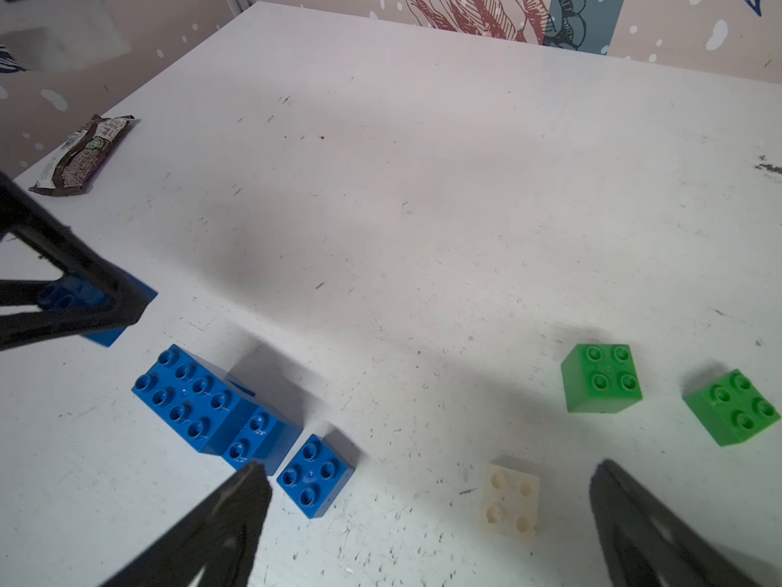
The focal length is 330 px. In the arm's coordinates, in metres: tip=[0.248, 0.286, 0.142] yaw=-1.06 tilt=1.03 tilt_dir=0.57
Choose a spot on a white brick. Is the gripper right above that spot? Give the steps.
White brick: pixel (513, 500)
Spot straight below the gripper: (452, 496)
Gap right in the picture: about 0.035 m
Gap up in the picture: about -0.003 m
Picture right, in the arm's axes = (cos(yaw), sin(yaw)) = (cos(-1.06), sin(-1.06)) = (0.489, -0.872)
Picture up, in the arm's axes = (-sin(yaw), cos(yaw)) = (0.872, 0.489)
Move = gap right * picture right + gap up * picture up = 0.035 * (0.489, -0.872) + (-0.003) * (0.872, 0.489) = (0.014, -0.032) m
Goal = tip + move = (0.248, 0.286) + (0.014, -0.032) = (0.262, 0.254) m
Length of the move = sqrt(0.014^2 + (-0.032)^2) = 0.035 m
Lined up (within 0.02 m)? 0.035 >= 0.02, so no
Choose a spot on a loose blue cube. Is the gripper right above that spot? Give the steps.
Loose blue cube: pixel (313, 475)
Spot straight below the gripper: (452, 496)
Gap right in the picture: about -0.083 m
Gap up in the picture: about 0.009 m
Picture right, in the arm's axes = (cos(yaw), sin(yaw)) = (cos(-1.06), sin(-1.06)) = (0.489, -0.872)
Picture up, in the arm's axes = (-sin(yaw), cos(yaw)) = (0.872, 0.489)
Move = gap right * picture right + gap up * picture up = -0.083 * (0.489, -0.872) + 0.009 * (0.872, 0.489) = (-0.033, 0.077) m
Goal = tip + move = (0.248, 0.286) + (-0.033, 0.077) = (0.215, 0.363) m
Length of the move = sqrt((-0.033)^2 + 0.077^2) = 0.084 m
Lined up (within 0.02 m)? 0.084 >= 0.02, so no
